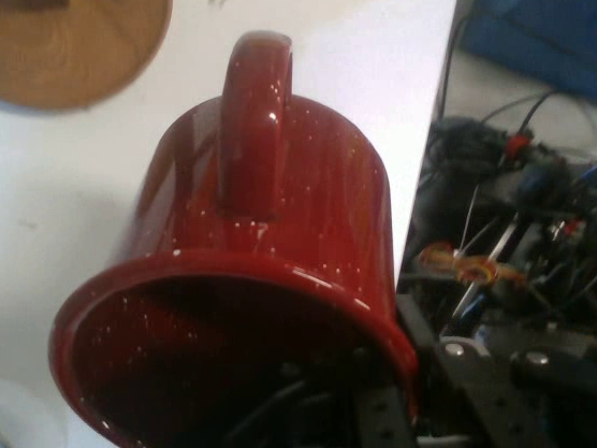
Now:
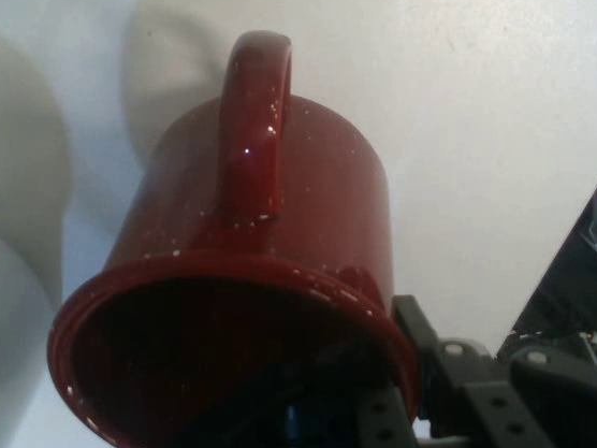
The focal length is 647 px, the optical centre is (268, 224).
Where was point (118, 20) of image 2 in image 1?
[93, 242]
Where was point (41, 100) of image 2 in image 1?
[49, 295]
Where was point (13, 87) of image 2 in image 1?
[32, 290]
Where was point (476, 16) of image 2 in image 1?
hidden
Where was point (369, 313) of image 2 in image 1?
moved
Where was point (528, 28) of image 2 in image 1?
hidden
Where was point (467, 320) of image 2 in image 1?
hidden
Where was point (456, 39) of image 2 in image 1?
hidden
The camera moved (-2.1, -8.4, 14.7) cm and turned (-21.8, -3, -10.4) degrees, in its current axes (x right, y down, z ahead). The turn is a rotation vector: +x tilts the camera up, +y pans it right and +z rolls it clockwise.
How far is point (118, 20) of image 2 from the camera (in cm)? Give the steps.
In image 1: (93, 242)
Lens distortion: small
Corrected for the turn = (93, 242) rotated by (21.8, 3, 10.4) degrees = (141, -43)
Disparity in y = -43 - 20 = -63 px
Pixels from centre = -43 - 224 = -267 px
Depth = (focal length * move down - pixels from centre * move ahead) / disparity = (647 * (-8.4) - (-267) * 14.7) / (-63) = (-5434.8 - (-3924.9)) / (-63) = -1509.9 / (-63) = 24.0 cm
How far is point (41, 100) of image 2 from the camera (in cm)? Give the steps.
In image 1: (49, 295)
Lens distortion: small
Corrected for the turn = (49, 295) rotated by (21.8, 3, 10.4) degrees = (91, 7)
Disparity in y = 7 - 100 = -93 px
Pixels from centre = 7 - 224 = -217 px
Depth = (focal length * move down - pixels from centre * move ahead) / disparity = (647 * (-8.4) - (-217) * 14.7) / (-93) = (-5434.8 - (-3189.9)) / (-93) = -2244.9 / (-93) = 24.1 cm
